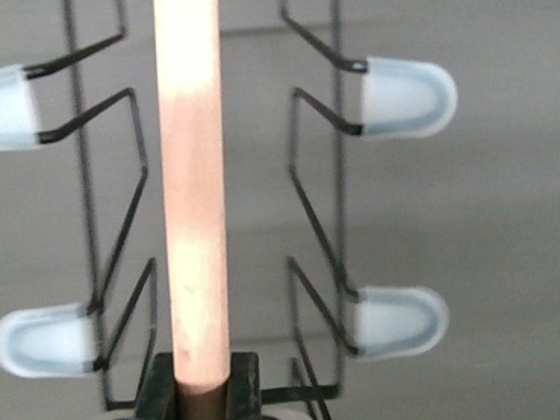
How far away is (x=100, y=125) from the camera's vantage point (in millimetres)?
421

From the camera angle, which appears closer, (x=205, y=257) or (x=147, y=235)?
(x=205, y=257)

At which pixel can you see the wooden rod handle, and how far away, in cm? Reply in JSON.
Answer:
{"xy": [186, 156], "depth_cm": 13.0}

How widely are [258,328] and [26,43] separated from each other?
276 millimetres

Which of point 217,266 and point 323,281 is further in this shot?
point 323,281

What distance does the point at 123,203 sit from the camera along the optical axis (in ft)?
1.433

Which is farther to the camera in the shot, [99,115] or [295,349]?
[295,349]

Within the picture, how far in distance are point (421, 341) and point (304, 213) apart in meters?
0.285

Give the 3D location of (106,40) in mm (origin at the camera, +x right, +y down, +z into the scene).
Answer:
(-123, -121, 406)

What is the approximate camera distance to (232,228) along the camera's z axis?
0.450 metres

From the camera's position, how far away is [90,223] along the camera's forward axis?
434 millimetres

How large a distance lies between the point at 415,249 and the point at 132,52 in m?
0.262

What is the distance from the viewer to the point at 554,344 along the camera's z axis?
0.501 m

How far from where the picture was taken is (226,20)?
412mm

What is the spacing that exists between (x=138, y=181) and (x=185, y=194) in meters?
0.314

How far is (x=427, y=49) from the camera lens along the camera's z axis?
1.416ft

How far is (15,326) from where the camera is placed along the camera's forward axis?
5.99 inches

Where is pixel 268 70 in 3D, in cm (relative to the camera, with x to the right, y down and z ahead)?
(-0.9, -10.1, 42.4)
